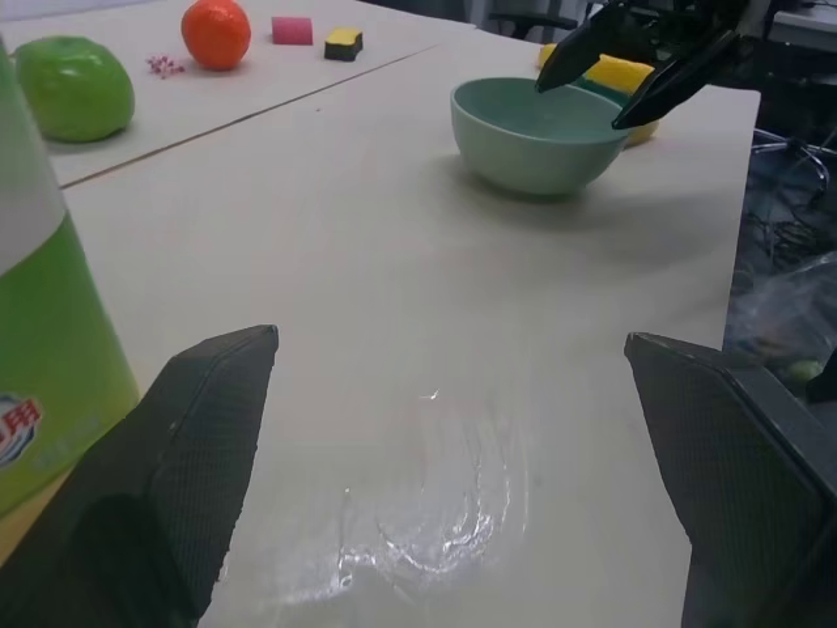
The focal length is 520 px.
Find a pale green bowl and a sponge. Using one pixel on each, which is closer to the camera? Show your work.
Pale green bowl: pixel (518, 149), depth ≈ 32.3 cm
Sponge: pixel (292, 32), depth ≈ 59.6 cm
Comparison: 32.3 < 59.6
Closer to the camera: pale green bowl
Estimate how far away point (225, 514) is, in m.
0.07
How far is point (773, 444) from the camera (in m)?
0.06
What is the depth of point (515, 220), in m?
0.34
